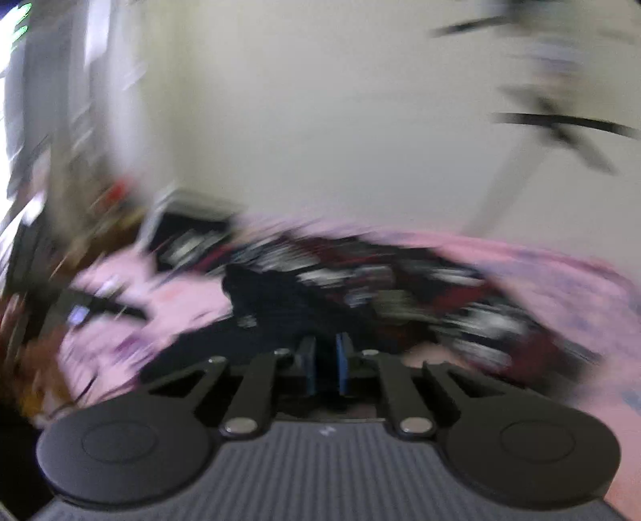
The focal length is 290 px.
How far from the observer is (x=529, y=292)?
1.266 feet

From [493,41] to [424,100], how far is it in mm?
180

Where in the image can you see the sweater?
[289, 305]

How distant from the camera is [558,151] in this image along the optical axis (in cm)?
37.0

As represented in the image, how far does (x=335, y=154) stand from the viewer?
616 millimetres

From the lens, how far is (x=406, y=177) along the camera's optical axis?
0.56 meters

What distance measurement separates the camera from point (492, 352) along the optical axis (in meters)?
0.27

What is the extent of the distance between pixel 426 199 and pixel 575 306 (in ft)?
1.13

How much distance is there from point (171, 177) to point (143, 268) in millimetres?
486

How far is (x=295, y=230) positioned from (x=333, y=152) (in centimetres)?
20.4

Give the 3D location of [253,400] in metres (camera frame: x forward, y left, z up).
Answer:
(0.065, 0.019, -0.032)

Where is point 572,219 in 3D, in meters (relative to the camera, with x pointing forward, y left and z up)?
(0.402, -0.428, 0.083)

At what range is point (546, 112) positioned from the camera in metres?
0.35

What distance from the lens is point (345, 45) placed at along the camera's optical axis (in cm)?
47.8

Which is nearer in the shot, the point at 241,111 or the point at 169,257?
the point at 169,257

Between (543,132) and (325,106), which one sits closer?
(543,132)

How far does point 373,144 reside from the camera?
56.2 centimetres

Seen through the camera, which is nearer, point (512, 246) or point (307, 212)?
point (512, 246)
